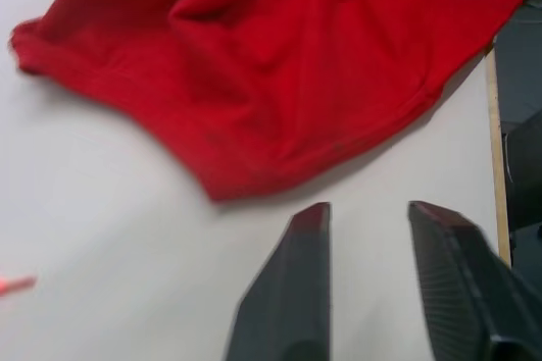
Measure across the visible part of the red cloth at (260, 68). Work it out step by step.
Real size ~ 22.5 cm
Opposite edges: (21, 68), (457, 68)
Size in the image = 457 - 21 = 436 px
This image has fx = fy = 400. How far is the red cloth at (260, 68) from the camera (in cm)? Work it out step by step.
Distance = focal length * real size / size in the image = 400 * 22.5 / 436 = 20.6 cm
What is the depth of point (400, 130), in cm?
19.7
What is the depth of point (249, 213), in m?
0.18
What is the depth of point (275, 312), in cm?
6.1
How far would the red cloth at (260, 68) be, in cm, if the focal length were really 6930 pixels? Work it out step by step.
Distance = focal length * real size / size in the image = 6930 * 22.5 / 436 = 357.6 cm
